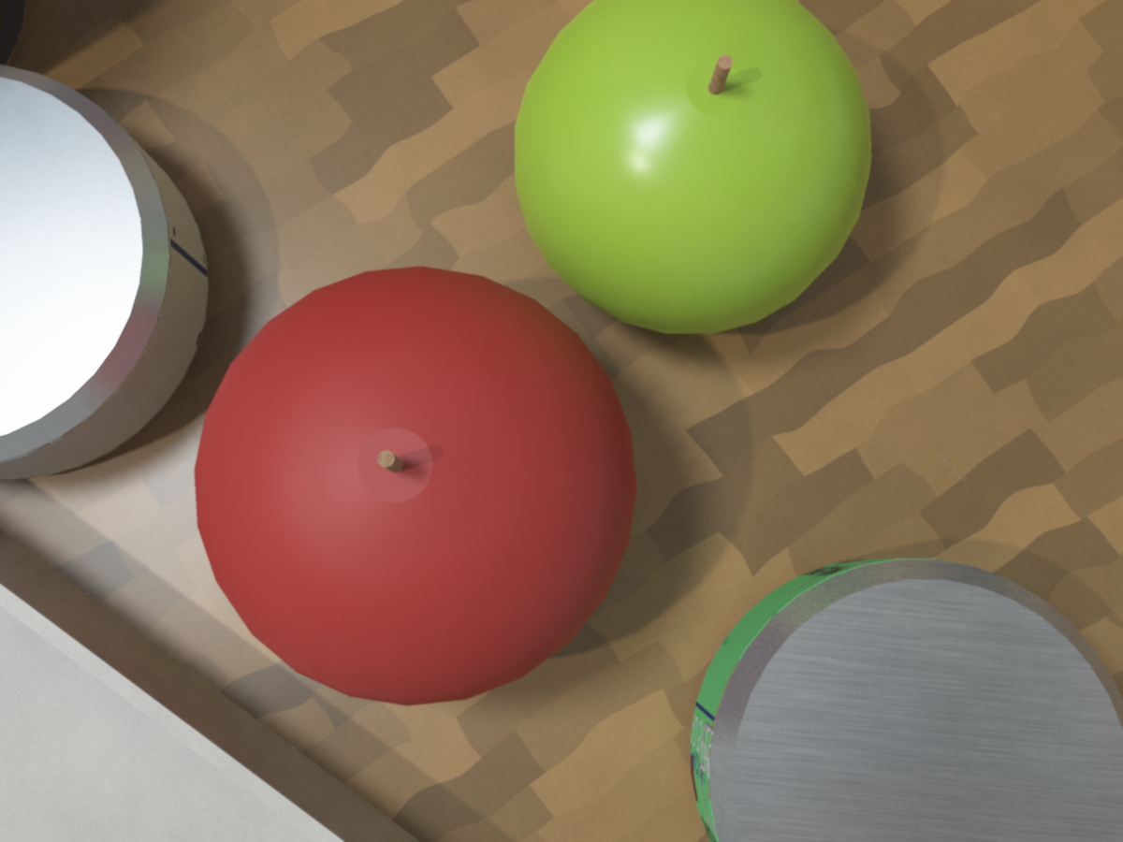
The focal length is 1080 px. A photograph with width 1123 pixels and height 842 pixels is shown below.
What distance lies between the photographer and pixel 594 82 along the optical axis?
0.196 m

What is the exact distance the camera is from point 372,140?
25.8 cm

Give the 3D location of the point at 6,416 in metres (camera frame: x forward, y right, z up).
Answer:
(0.213, -0.109, 0.001)

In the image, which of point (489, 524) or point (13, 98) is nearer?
point (489, 524)

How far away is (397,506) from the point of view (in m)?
0.171

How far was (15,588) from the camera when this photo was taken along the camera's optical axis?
0.214 meters

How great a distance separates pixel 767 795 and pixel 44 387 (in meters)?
0.161

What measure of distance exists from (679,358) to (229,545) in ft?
0.378

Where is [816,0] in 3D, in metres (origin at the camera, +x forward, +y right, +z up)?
(0.265, 0.062, 0.103)

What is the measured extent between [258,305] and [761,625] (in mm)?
134

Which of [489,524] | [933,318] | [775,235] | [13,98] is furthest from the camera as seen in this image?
[933,318]

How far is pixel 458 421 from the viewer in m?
0.174

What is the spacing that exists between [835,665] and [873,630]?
0.010 metres

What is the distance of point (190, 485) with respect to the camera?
24.7 cm

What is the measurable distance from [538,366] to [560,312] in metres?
0.072

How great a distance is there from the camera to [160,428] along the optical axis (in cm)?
24.8

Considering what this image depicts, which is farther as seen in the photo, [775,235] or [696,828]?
[696,828]

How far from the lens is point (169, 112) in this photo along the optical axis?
0.258 meters

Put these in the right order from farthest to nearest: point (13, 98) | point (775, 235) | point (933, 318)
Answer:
point (933, 318)
point (13, 98)
point (775, 235)

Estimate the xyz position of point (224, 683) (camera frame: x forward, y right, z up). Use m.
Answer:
(0.241, -0.075, -0.058)

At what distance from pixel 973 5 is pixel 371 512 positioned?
0.654ft

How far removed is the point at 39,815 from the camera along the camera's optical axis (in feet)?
0.767

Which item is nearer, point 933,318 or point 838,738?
point 838,738
